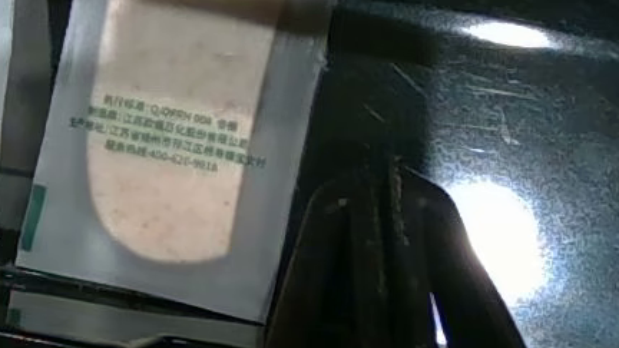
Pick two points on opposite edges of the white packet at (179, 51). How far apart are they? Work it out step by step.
Physical size ≈ 3.8 cm
Endpoints: (70, 27), (317, 82)
Size in the image = sqrt((317 - 70)^2 + (82 - 27)^2) = 253 px
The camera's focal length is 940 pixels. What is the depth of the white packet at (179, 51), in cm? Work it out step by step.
Distance = focal length * physical size / size in the image = 940 * 3.8 / 253 = 14.1 cm
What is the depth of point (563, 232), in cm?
14.9
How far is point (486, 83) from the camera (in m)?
0.148
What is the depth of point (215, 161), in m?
0.143
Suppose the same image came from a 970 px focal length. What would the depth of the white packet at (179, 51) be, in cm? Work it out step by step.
Distance = focal length * physical size / size in the image = 970 * 3.8 / 253 = 14.6 cm
